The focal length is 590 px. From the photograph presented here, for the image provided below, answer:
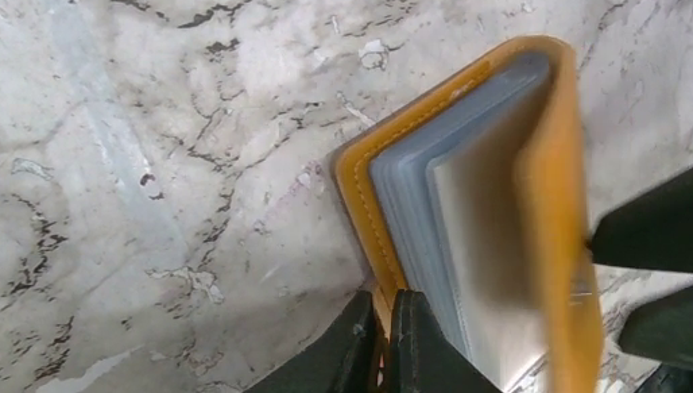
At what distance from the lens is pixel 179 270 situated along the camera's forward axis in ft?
0.430

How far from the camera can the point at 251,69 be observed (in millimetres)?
130

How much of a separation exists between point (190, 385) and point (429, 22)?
108mm

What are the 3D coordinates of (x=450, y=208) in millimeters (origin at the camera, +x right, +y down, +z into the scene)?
(24, 3, 134)

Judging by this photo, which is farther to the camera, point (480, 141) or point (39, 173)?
point (480, 141)

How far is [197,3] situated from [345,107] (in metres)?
0.041

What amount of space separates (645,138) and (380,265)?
14.5 centimetres

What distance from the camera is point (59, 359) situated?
121mm

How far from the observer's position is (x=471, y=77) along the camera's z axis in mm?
164

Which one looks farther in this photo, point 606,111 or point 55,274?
point 606,111

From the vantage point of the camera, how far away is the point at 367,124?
0.150 m

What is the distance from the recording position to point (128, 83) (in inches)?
4.61

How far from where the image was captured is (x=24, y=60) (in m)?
0.107

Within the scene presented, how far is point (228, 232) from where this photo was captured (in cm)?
13.5

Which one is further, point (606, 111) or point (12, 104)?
point (606, 111)

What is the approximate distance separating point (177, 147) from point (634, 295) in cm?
22.4

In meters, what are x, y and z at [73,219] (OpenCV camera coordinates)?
(-0.051, 0.005, 0.117)

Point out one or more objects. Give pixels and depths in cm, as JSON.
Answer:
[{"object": "shiny grey sheet", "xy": [491, 237], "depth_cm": 14.6}, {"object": "card holder", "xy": [556, 155], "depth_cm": 13.4}]
